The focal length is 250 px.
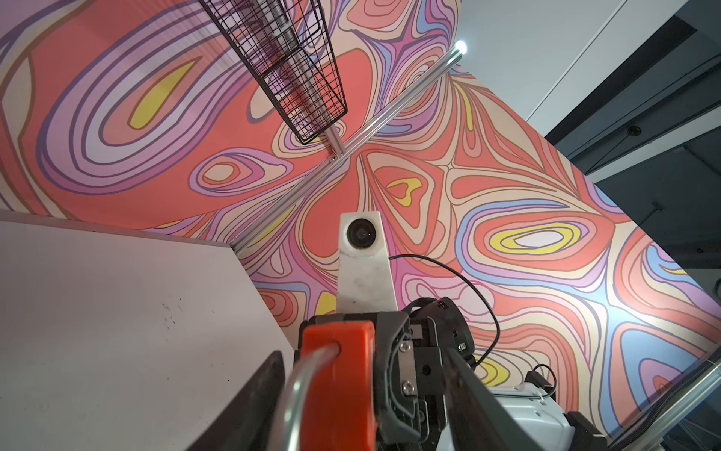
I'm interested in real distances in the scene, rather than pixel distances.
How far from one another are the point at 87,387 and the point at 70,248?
0.670ft

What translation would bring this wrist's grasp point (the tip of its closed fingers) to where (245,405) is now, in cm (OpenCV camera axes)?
(-2.9, -0.7, -2.9)

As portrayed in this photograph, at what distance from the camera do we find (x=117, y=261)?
1.408 ft

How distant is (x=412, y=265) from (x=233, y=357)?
0.495 m

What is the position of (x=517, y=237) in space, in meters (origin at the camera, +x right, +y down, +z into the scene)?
(0.441, 0.042, 0.717)

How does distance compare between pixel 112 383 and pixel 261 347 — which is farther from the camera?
pixel 261 347

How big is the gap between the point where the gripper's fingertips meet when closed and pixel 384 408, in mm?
17

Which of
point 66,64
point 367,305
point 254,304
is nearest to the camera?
point 367,305

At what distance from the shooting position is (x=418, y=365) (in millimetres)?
176

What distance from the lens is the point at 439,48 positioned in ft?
2.636

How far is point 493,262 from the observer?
0.716m

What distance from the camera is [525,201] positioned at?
73.0cm

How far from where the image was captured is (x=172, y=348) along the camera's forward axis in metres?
0.410

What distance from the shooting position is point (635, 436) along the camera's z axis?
598 mm

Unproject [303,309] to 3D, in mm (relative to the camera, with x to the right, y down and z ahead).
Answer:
(-185, 254, 783)

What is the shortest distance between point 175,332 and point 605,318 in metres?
0.986

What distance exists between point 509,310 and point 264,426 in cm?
77.7

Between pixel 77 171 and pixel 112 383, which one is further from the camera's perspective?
pixel 77 171

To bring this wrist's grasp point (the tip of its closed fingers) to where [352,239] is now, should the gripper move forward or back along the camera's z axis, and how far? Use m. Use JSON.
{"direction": "forward", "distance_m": 0.101}

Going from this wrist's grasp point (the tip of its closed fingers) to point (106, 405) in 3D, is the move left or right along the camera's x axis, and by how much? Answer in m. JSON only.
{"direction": "left", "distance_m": 0.302}

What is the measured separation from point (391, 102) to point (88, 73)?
2.319 feet

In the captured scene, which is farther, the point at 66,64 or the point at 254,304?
the point at 254,304

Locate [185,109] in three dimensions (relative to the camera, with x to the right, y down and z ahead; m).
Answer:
(-0.305, -0.181, 0.432)

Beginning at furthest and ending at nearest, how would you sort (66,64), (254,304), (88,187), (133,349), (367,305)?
(254,304) > (88,187) > (133,349) > (66,64) > (367,305)

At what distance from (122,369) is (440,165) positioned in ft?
2.638

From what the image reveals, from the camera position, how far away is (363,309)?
0.190 m

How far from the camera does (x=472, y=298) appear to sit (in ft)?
2.329
